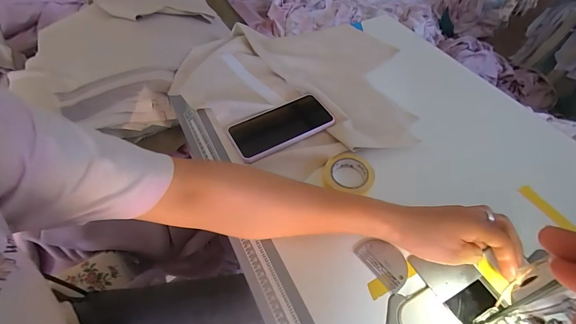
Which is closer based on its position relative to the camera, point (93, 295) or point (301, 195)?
point (301, 195)

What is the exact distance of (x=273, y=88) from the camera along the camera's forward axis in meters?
0.531

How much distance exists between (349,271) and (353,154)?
0.160 meters

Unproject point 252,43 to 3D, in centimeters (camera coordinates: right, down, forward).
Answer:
(-7.5, -24.9, 62.2)

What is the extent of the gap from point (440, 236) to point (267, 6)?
1.237 meters

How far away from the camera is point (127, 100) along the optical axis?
0.537m

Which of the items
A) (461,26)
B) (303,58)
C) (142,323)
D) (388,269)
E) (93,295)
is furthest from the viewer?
(461,26)

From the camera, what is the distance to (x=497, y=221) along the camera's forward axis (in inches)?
13.09

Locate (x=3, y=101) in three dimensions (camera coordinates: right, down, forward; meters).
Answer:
(-0.219, -0.047, 0.228)

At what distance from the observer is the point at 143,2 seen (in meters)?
0.622

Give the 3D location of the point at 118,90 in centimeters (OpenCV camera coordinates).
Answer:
(-30.0, -12.7, 52.4)

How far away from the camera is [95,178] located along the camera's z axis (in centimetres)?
26.7

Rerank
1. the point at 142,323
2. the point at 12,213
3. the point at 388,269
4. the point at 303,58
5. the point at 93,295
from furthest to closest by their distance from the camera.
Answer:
the point at 303,58, the point at 93,295, the point at 142,323, the point at 388,269, the point at 12,213

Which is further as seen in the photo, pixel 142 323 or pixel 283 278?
pixel 142 323

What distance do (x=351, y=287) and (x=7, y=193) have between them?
1.097 feet

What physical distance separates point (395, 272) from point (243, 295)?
0.201 meters

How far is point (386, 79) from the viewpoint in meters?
0.571

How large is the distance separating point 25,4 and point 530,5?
6.995ft

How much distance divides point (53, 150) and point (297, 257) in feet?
0.869

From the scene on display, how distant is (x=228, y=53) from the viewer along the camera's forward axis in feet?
1.901

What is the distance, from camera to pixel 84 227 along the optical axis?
568 mm

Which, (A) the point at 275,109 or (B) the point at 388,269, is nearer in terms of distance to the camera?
(B) the point at 388,269

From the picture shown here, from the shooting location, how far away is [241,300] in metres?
0.396
